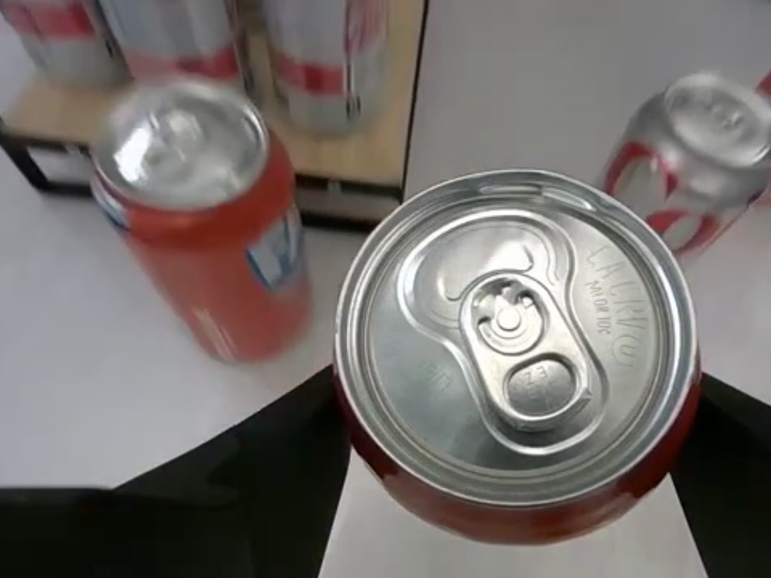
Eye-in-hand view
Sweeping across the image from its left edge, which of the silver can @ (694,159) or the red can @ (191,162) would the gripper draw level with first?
the red can
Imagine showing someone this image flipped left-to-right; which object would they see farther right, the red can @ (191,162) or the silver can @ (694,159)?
the red can
